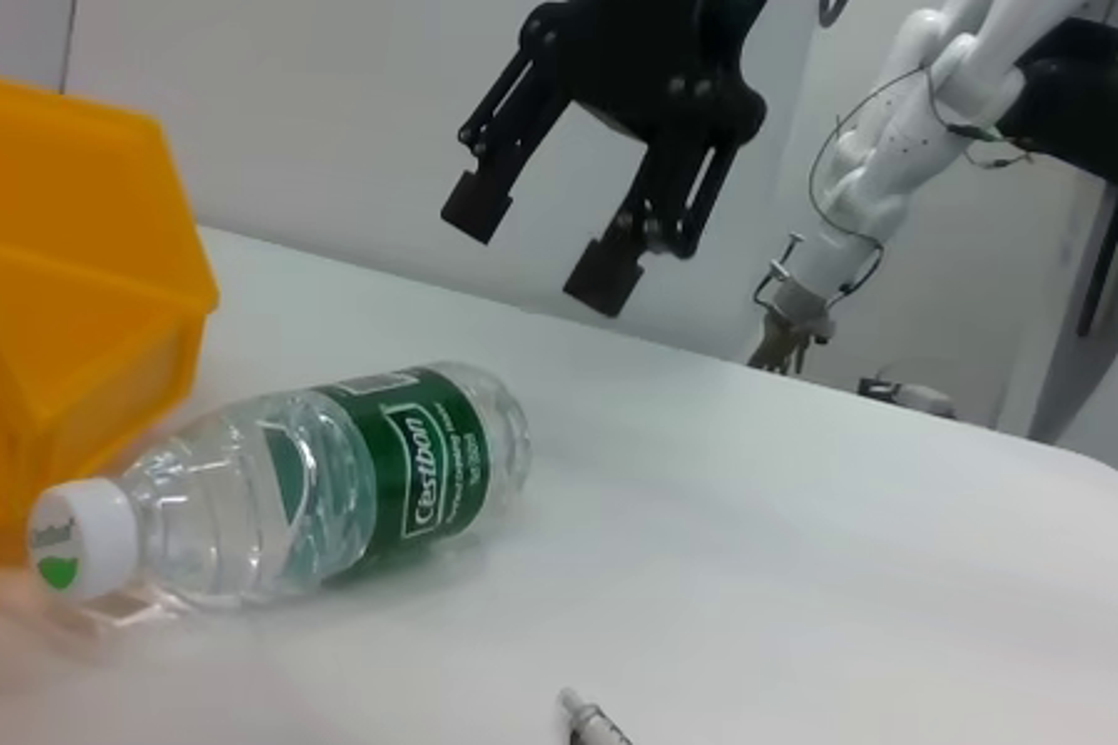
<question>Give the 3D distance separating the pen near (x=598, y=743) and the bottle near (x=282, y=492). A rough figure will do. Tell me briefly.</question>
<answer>approx 11cm</answer>
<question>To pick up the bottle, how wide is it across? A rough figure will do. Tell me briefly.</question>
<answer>That'd be about 6cm.</answer>
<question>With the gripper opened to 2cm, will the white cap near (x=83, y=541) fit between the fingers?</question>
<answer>No.</answer>
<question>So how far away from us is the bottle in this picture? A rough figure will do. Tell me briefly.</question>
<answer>The bottle sits about 45cm away.</answer>
